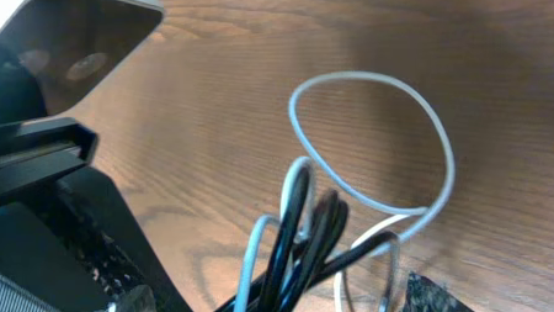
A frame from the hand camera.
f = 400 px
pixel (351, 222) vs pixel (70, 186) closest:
Pixel (70, 186).
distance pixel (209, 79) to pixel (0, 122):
32.6 cm.
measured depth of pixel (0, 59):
7.3 cm.
